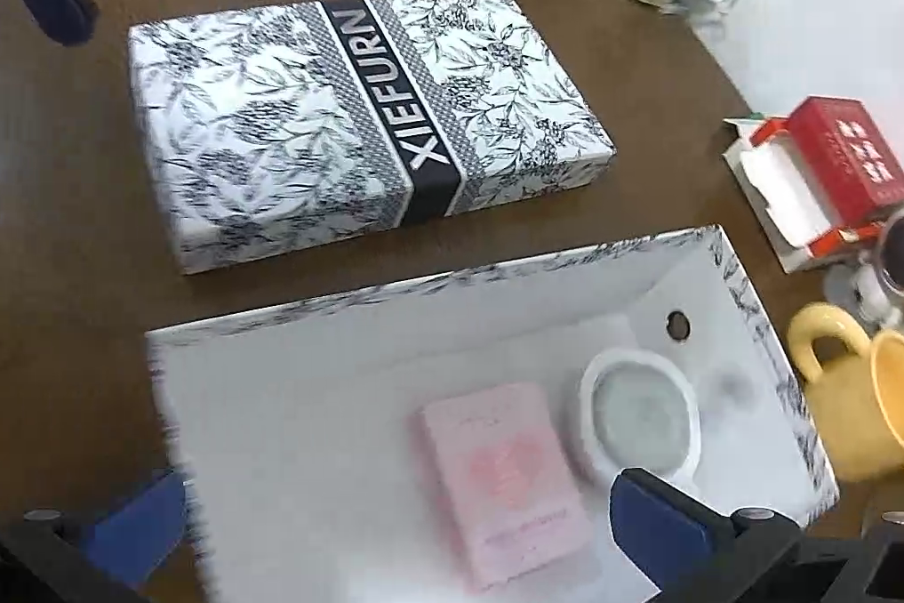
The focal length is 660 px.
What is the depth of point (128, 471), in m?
0.278
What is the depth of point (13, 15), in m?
0.371
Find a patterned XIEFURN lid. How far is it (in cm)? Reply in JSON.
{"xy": [364, 120], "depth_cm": 35.5}
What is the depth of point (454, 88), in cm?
38.6
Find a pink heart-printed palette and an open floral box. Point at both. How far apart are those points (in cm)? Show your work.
Pink heart-printed palette: pixel (502, 471), depth: about 30.7 cm
Open floral box: pixel (587, 285), depth: about 31.2 cm
Offset across the image: about 9.9 cm
Depth offset = 31.2 - 30.7 = 0.5 cm
Total distance = sqrt(offset across the image^2 + depth offset^2) = sqrt(9.9^2 + 0.5^2) = 9.9 cm
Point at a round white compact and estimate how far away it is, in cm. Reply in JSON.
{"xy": [642, 414], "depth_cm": 32.8}
